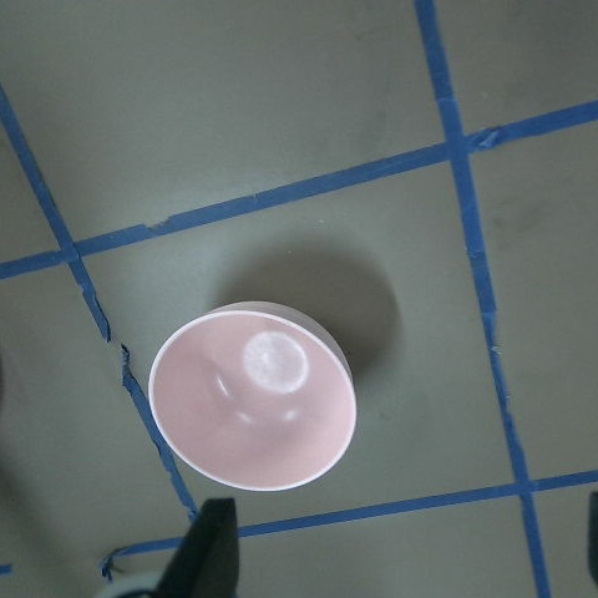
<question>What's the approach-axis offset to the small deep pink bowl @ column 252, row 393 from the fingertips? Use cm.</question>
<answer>22.6</answer>
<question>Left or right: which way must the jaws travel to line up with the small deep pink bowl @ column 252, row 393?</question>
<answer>left</answer>
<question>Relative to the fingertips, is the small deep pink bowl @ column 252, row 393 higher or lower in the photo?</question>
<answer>higher</answer>
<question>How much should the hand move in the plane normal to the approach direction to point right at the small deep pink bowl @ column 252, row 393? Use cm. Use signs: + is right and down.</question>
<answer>-9.1, 2.8</answer>
